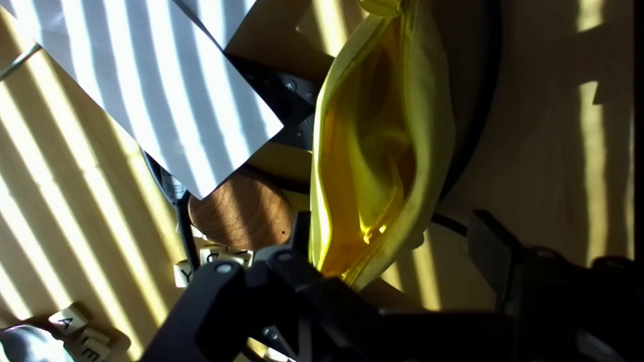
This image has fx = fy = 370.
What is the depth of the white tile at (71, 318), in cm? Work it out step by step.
Physical size ≈ 2.1 cm
Opposite edges: (56, 327), (81, 313)
Apparent size = √((81 − 56)² + (327 − 313)²) = 29 px
Depth = focal length × physical size / apparent size = 370 × 2.1 / 29 = 26.8 cm
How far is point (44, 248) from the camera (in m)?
0.26
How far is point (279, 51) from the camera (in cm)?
24.1
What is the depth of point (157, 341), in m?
0.09
